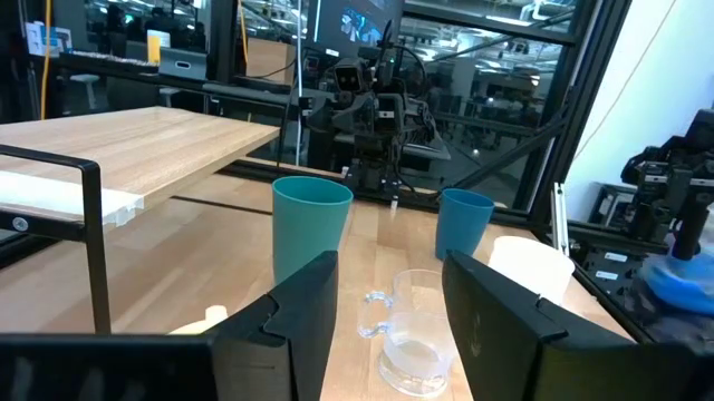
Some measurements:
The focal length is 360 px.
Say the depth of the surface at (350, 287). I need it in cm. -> 43.8
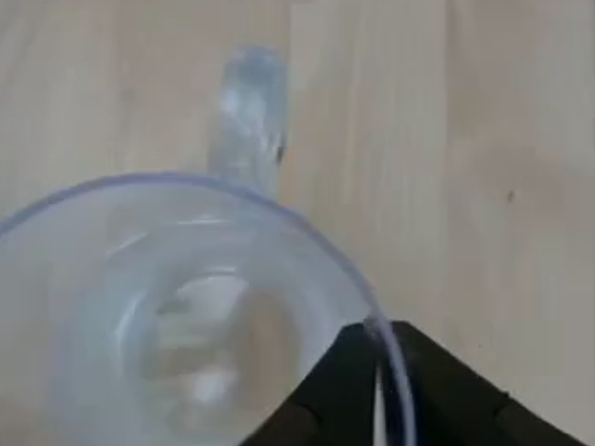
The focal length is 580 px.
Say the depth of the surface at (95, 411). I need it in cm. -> 15.6
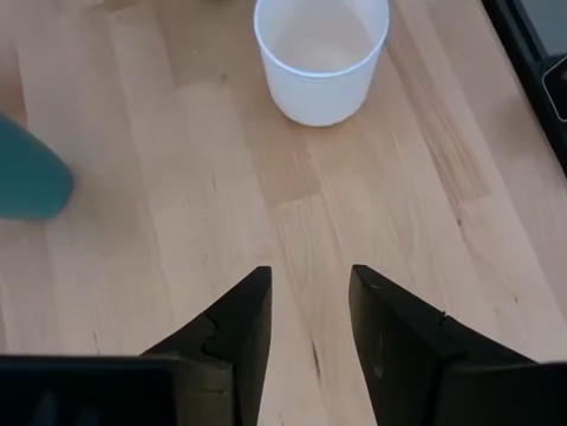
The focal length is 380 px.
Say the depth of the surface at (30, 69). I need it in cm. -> 35.7
